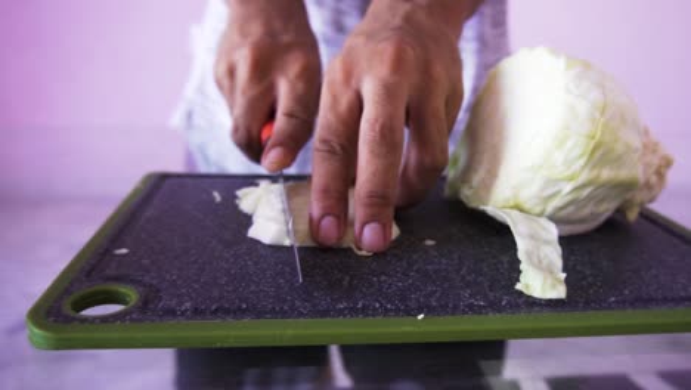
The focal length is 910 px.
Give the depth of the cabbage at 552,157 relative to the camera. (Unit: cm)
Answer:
57.5 centimetres
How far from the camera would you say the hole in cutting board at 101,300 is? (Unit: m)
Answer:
0.508 metres
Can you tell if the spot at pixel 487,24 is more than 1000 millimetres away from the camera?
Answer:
no
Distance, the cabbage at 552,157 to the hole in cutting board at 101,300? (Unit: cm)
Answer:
28.8 centimetres
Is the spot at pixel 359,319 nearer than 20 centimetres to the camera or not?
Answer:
no
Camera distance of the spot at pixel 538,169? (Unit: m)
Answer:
0.579 metres
